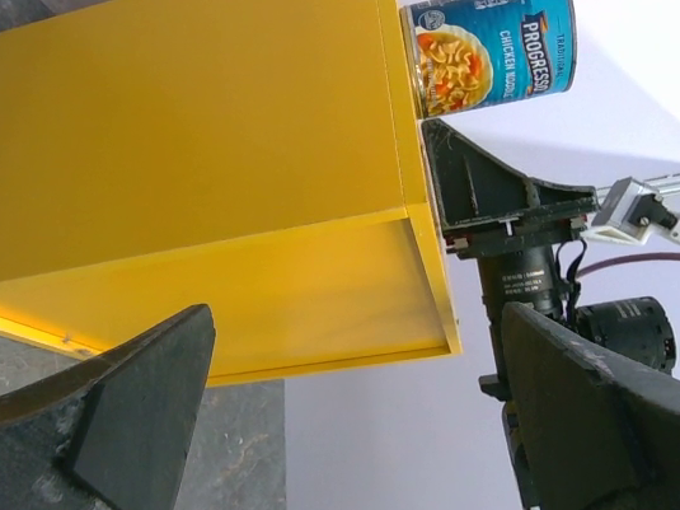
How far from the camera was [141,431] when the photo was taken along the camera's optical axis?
10.3 cm

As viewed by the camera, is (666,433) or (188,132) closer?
(666,433)

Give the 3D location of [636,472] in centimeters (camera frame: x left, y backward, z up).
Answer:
(-4.5, -7.3, -3.3)

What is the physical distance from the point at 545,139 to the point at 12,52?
2.447ft

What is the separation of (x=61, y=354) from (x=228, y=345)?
0.145 m

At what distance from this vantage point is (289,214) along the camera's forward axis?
0.888ft

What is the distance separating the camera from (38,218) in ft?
1.057

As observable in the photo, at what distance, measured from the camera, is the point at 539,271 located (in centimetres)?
34.9

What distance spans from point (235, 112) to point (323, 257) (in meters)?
0.106

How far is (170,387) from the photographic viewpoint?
0.118 meters

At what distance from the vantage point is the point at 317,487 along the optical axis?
0.915 m

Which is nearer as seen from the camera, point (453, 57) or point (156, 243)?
point (156, 243)

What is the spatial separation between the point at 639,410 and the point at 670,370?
32.9cm

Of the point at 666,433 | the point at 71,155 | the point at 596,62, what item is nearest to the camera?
the point at 666,433

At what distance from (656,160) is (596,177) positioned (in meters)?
0.106

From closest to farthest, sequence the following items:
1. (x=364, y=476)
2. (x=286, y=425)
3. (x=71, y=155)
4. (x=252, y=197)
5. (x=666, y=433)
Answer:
(x=666, y=433), (x=252, y=197), (x=71, y=155), (x=364, y=476), (x=286, y=425)

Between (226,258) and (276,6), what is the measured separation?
0.178 m

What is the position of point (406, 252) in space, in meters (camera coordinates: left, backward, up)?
(-0.042, -0.316, 0.002)

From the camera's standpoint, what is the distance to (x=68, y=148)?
13.45 inches

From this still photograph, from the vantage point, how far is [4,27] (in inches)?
17.77

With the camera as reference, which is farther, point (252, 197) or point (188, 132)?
point (188, 132)

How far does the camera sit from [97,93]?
14.05 inches

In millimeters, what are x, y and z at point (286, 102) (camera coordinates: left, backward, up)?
(32, -303, 93)
